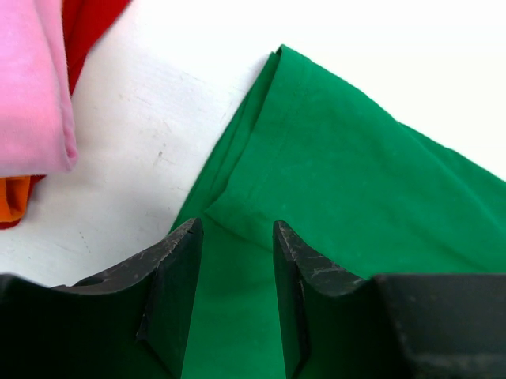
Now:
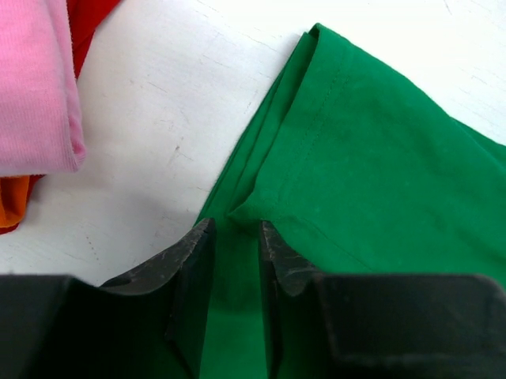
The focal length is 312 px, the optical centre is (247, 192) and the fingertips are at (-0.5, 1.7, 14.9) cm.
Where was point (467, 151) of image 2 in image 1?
[414, 153]
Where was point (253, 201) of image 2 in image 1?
[225, 199]
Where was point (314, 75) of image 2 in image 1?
[277, 89]
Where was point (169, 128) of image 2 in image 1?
[153, 136]
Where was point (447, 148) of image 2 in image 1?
[396, 152]
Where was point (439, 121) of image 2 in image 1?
[388, 127]
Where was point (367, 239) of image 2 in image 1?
[329, 233]
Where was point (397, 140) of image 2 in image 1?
[354, 145]
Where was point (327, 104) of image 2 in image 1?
[290, 114]
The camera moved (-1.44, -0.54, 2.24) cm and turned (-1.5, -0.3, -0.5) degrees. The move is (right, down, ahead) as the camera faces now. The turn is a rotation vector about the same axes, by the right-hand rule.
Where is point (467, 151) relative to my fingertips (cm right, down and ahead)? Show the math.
Match in image 1: (414, 153)
Lens distortion: small
With the camera's turn undone = (414, 153) rotated by (1.5, 0.3, 0.5) degrees = (417, 146)
Disparity in x = 417 - 467 = -50 px
Pixels from centre = 417 - 247 = 170 px
Depth = (focal length * move right - pixels from centre * move ahead) / disparity = (312 * (-1.44) - 170 * 2.24) / (-50) = (-449.28 - 380.8) / (-50) = -830.08 / (-50) = 16.6 cm
Right of the camera: about 11.9 cm
Down from the camera: about -2.2 cm
From the fingertips = (right, down, depth) - fingertips = (11.9, -2.2, 16.6) - (-0.5, 1.7, 14.9) = (12.4, -3.9, 1.7) cm
Would the fingertips close on that exact spot? no
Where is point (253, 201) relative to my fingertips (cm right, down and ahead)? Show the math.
Match in image 1: (225, 199)
Lens distortion: small
With the camera's turn undone = (225, 199) rotated by (1.5, 0.3, 0.5) degrees = (227, 191)
Disparity in x = 227 - 253 = -26 px
Pixels from centre = 227 - 247 = -20 px
Depth = (focal length * move right - pixels from centre * move ahead) / disparity = (312 * (-1.44) - (-20) * 2.24) / (-26) = (-449.28 - (-44.8)) / (-26) = -404.48 / (-26) = 15.6 cm
Right of the camera = (x - centre x) * depth / focal length = (253 - 247) * 15.6 / 312 = 0.3 cm
Down from the camera = (y - centre y) * depth / focal length = (201 - 192) * 15.6 / 312 = 0.5 cm
From the fingertips = (right, down, depth) - fingertips = (0.3, 0.5, 15.6) - (-0.5, 1.7, 14.9) = (0.8, -1.2, 0.7) cm
Would the fingertips close on that exact spot? maybe
